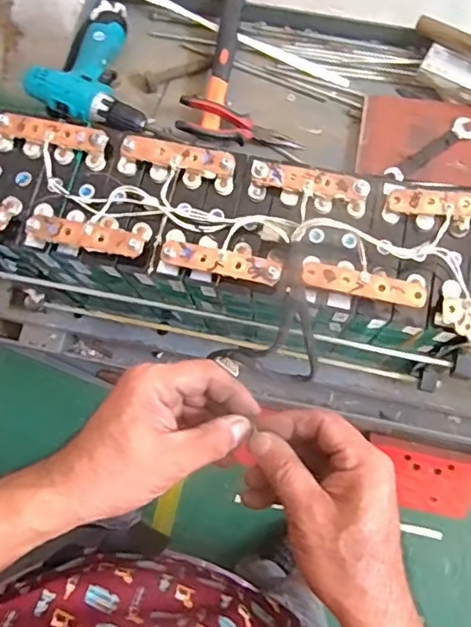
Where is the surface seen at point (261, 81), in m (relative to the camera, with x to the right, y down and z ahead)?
(0.043, -0.369, 0.883)

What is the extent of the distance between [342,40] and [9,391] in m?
1.162

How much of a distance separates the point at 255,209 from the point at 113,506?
28.9 centimetres

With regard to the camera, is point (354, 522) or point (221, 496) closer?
point (354, 522)

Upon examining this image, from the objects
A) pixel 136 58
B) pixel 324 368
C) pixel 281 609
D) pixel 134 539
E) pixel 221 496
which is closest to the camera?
pixel 281 609

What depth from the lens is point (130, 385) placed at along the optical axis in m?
0.371

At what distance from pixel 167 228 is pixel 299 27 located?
0.582 meters

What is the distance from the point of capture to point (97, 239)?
1.687 ft

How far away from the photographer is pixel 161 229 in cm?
52.2

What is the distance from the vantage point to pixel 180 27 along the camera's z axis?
0.921m

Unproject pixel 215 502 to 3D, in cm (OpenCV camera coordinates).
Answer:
(-4.2, 42.3, 132.7)

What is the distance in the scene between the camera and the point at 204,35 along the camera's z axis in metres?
0.912

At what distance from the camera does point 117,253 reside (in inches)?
20.17

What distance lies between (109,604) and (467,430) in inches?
21.93

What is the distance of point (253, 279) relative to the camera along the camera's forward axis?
0.498m

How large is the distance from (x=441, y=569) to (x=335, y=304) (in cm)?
112.2

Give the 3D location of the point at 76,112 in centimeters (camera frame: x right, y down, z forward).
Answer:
(-22.8, -29.2, 82.2)

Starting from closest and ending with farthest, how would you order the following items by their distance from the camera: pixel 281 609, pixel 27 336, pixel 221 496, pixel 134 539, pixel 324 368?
pixel 281 609 < pixel 134 539 < pixel 324 368 < pixel 27 336 < pixel 221 496

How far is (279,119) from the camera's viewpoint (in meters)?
0.872

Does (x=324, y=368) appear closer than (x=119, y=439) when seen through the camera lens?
No

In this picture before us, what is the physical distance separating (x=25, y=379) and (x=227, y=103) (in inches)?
38.30

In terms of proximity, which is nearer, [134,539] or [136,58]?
[134,539]

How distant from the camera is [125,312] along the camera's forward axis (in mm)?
727
